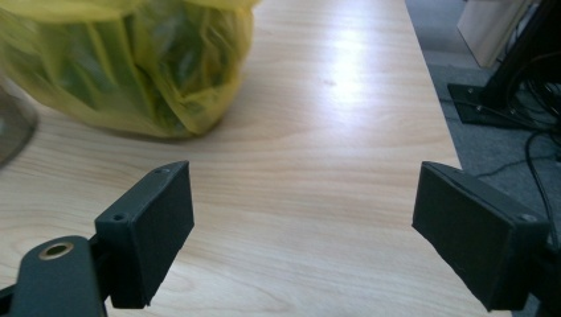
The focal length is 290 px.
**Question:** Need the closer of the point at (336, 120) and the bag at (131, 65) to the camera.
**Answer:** Pretty sure it's the bag at (131, 65).

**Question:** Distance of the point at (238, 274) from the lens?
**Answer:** 14.6 centimeters or so.

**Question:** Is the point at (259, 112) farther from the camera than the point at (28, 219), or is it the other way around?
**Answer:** The point at (259, 112) sits farther back.

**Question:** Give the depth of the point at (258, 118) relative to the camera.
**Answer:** Maybe 23.0 centimeters.

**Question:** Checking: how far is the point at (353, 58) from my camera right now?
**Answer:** It's roughly 29.8 centimeters from the lens.

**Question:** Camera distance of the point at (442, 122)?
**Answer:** 22.8 centimeters from the camera.

